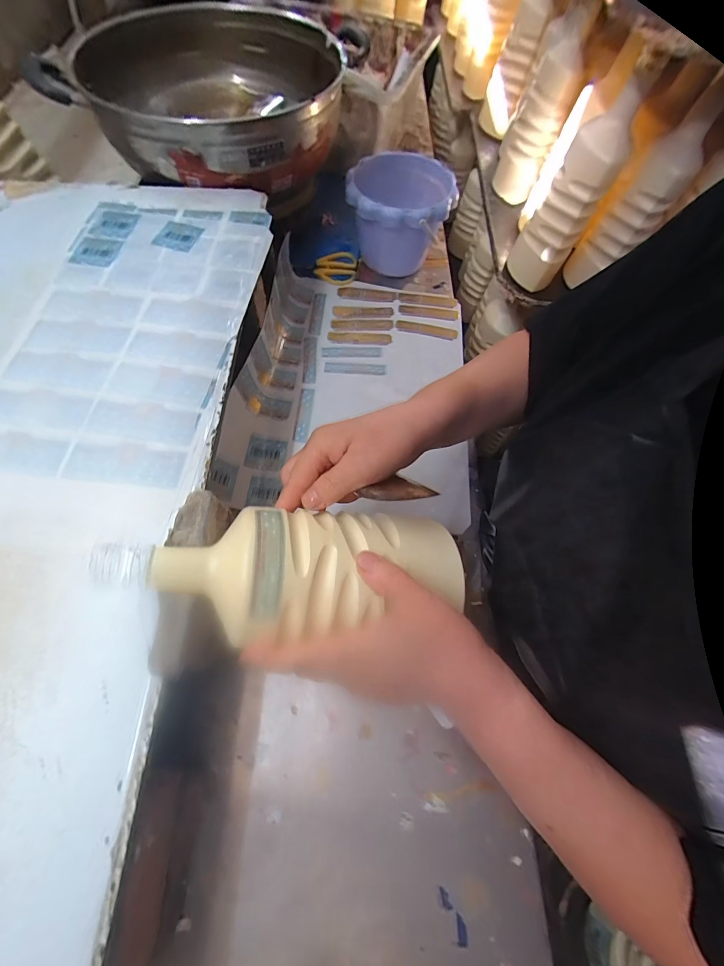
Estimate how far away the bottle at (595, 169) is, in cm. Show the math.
Endpoints: (654, 52), (521, 289)
Real size ≈ 36.5 cm
Size in pixels = √((654 - 521)² + (289 - 52)²) = 272 px
Focal length ≈ 360 px
Depth = focal length · real size / size in pixels = 360 · 36.5 / 272 = 48.3 cm
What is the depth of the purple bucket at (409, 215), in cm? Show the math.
Endpoints: (398, 151), (398, 279)
Real size ≈ 20.2 cm
Size in pixels = 279 - 151 = 128 px
Depth = focal length · real size / size in pixels = 360 · 20.2 / 128 = 56.8 cm
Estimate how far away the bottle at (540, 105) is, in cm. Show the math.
Endpoints: (588, 12), (502, 201)
Real size ≈ 35.2 cm
Size in pixels = √((588 - 502)² + (201 - 12)²) = 208 px
Depth = focal length · real size / size in pixels = 360 · 35.2 / 208 = 60.9 cm
